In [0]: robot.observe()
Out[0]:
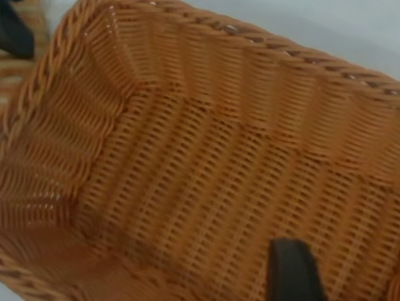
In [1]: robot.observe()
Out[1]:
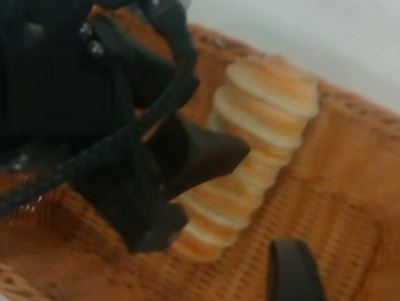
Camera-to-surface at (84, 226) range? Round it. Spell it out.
Forty-three centimetres
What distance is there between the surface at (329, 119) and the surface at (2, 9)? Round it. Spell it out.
Twenty-two centimetres
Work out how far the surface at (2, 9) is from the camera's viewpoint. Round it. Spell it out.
Twenty-two centimetres
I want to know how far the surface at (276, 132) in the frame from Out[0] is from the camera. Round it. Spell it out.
Forty-two centimetres
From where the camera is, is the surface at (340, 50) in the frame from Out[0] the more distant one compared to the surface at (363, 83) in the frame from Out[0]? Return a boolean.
True
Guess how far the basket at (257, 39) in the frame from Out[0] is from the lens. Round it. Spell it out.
Thirty-seven centimetres
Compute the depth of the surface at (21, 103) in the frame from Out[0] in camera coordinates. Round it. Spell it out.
Thirty-seven centimetres
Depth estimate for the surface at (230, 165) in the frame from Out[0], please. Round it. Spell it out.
Forty-two centimetres
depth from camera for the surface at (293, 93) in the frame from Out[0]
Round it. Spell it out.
Thirty-eight centimetres
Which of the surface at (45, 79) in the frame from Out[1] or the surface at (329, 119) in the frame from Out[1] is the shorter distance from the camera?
The surface at (45, 79) in the frame from Out[1]
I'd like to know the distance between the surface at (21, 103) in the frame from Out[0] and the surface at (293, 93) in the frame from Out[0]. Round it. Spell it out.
Seventeen centimetres
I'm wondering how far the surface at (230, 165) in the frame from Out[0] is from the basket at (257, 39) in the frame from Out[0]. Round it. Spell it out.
Ten centimetres
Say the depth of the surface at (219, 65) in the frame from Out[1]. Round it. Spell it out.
Forty centimetres
